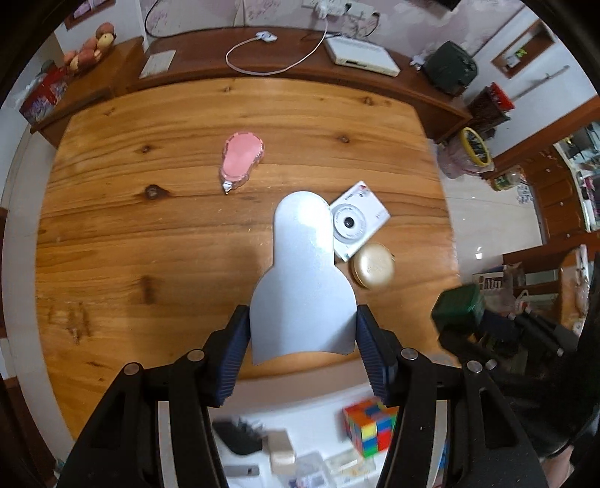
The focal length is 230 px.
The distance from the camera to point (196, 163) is 24 centimeters.
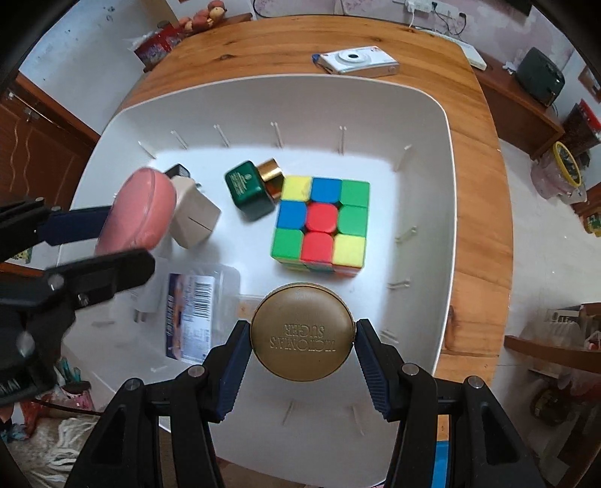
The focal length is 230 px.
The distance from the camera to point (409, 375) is 7 centimeters.
